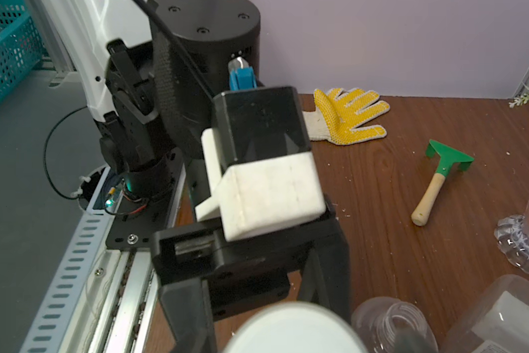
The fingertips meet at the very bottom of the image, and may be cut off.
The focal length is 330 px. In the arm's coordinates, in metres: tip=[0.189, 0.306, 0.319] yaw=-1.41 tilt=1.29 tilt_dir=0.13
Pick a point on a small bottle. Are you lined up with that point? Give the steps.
Small bottle: at (528, 345)
Where the gripper would land if it went straight down: (289, 349)
Offset right in the picture ≈ 0.202 m
Offset up in the picture ≈ 0.067 m
Picture right, in the arm's axes = (cos(yaw), sin(yaw)) = (cos(-1.41), sin(-1.41)) = (0.160, -0.987)
Picture up, in the arm's axes = (-sin(yaw), cos(yaw)) = (0.987, 0.160)
Move = offset right × picture right + offset up × picture up = 0.202 × (0.160, -0.987) + 0.067 × (0.987, 0.160) = (0.098, -0.189) m
Goal = tip + move = (0.189, 0.306) + (0.098, -0.189) = (0.287, 0.117) m
Distance to move = √(0.098² + (-0.189)²) = 0.213 m
Lined up (within 0.02 m)? 0.213 ≥ 0.02, so no
